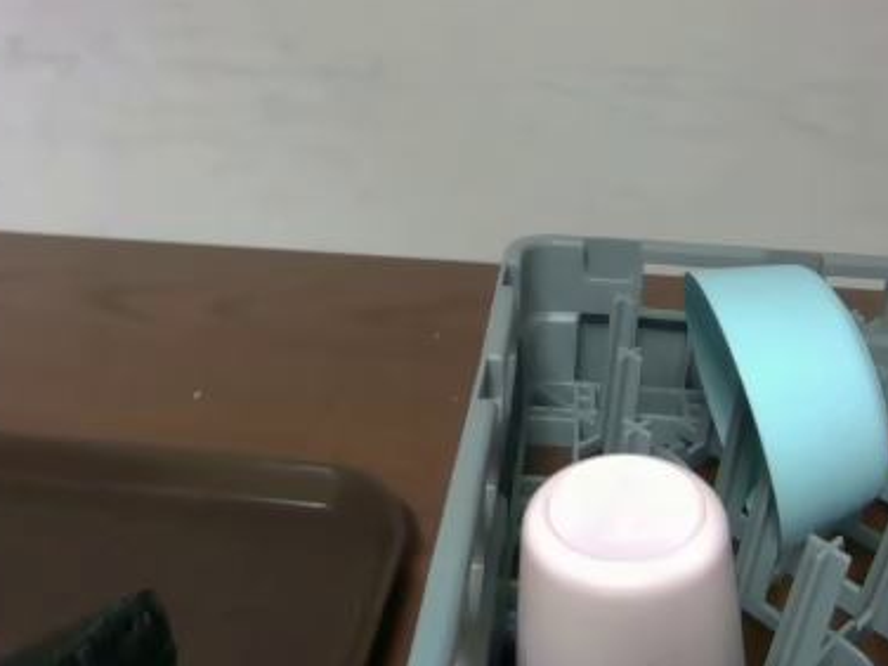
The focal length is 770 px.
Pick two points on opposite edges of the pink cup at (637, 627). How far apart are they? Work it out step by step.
True size ≈ 6.1 cm
Endpoints: (518, 627), (740, 627)
Size in pixels = 740 - 518 = 222 px
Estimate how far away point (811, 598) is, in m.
0.231
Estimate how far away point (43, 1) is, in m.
0.548
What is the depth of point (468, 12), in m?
0.532
